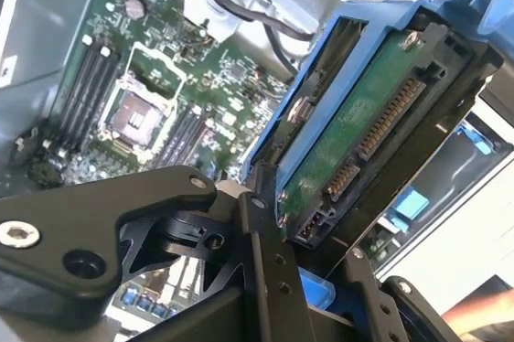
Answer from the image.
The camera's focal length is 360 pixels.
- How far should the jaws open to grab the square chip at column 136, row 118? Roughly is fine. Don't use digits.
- five centimetres
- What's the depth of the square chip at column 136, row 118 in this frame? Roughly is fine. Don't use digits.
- forty-five centimetres
